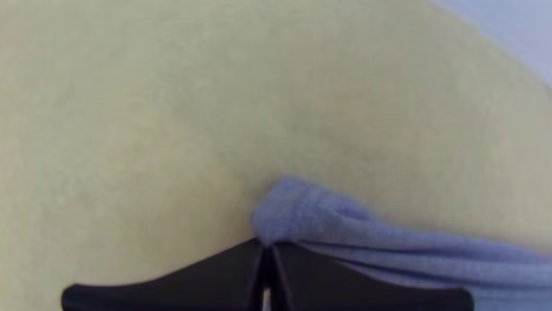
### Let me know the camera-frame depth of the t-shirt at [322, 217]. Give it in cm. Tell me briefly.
The t-shirt at [322, 217] is at a depth of 13.5 centimeters.

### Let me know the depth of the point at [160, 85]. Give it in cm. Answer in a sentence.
The distance between the lens and the point at [160, 85] is 13.9 centimeters.

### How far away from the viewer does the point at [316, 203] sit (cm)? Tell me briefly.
The depth of the point at [316, 203] is 13.8 centimeters.

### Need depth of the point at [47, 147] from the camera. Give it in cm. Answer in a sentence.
The z-distance from the camera to the point at [47, 147] is 11.9 centimeters.

